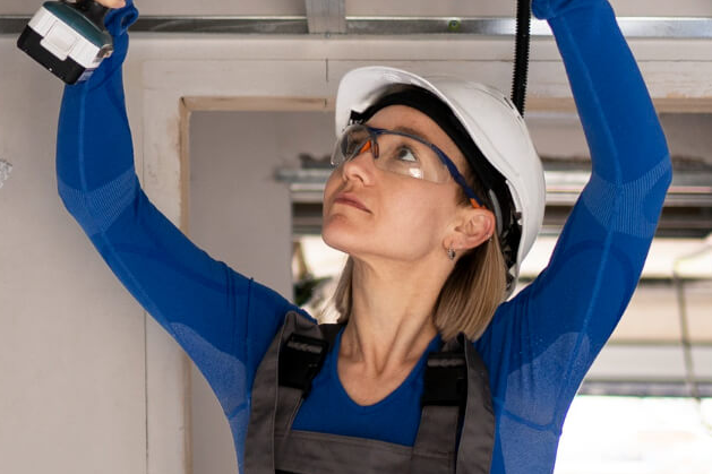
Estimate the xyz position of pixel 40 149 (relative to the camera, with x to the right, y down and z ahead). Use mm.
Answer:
(-556, -153, 2362)

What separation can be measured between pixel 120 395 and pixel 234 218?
3.75 feet

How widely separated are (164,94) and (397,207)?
2.16 feet

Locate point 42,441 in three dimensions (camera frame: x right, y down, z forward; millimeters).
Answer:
(-541, 353, 2327)

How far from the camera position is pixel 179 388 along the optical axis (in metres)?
2.35

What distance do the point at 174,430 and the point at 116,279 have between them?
0.28 m

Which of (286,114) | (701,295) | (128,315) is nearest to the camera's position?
(128,315)

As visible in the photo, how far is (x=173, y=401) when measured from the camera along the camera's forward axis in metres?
2.35

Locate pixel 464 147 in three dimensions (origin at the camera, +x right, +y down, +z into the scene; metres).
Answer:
(0.16, -0.13, 1.97)

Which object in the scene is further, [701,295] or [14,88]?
[701,295]

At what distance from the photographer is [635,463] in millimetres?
8477

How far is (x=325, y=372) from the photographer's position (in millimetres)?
1953

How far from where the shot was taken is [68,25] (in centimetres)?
178

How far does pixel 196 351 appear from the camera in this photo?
2049 mm

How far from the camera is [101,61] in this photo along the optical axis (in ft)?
6.25

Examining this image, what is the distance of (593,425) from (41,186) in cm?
650

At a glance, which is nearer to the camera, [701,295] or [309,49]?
[309,49]

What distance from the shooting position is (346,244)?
74.5 inches

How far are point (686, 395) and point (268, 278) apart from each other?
204 inches

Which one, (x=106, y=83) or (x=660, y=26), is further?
(x=660, y=26)

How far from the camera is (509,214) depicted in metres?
2.05

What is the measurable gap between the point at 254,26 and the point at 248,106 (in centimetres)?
17

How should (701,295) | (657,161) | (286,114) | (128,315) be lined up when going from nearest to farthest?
(657,161), (128,315), (286,114), (701,295)
